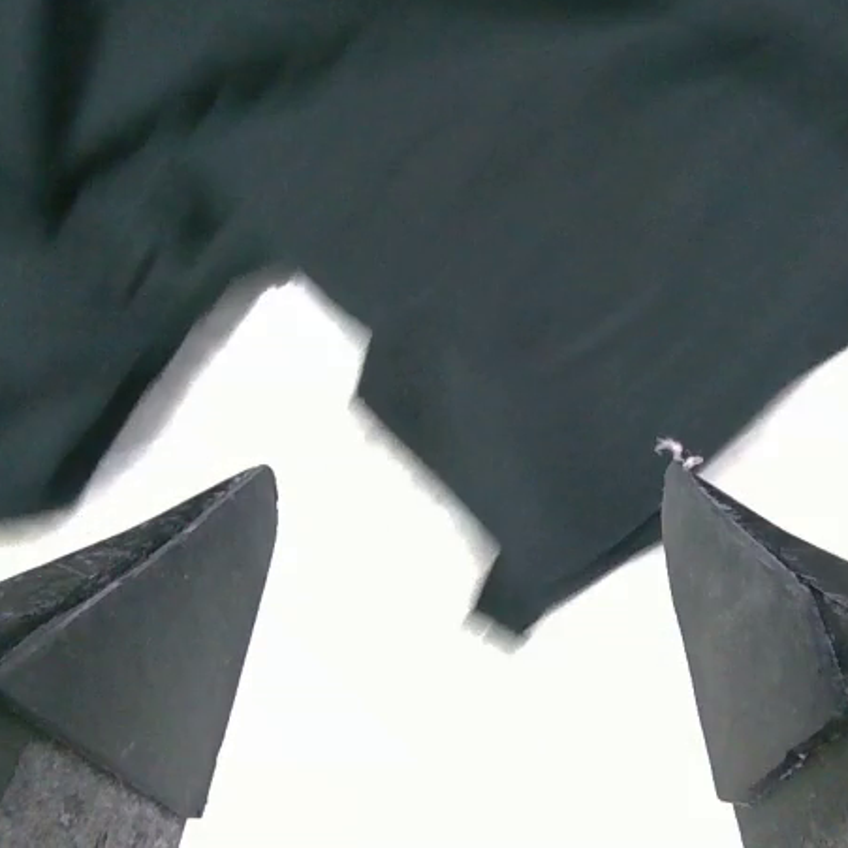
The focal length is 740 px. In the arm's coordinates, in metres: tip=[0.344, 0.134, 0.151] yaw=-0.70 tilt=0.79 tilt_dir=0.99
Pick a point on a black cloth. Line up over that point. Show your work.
Black cloth: pixel (610, 185)
Where the gripper would land: (527, 407)
Offset right in the image: about 0.031 m
Offset up in the image: about 0.085 m
Image right, in the arm's axes = (cos(yaw), sin(yaw)) = (cos(-0.70), sin(-0.70)) = (0.765, -0.644)
Image up, in the arm's axes = (-sin(yaw), cos(yaw)) = (0.644, 0.765)
Move = offset right * image right + offset up * image up = 0.031 * (0.765, -0.644) + 0.085 * (0.644, 0.765) = (0.078, 0.045) m
New position = tip + move = (0.344, 0.134) + (0.078, 0.045) = (0.422, 0.179) m
Length of the move = sqrt(0.078^2 + 0.045^2) = 0.090 m
Lined up before the move (within 0.02 m)? 0.090 >= 0.02, so no
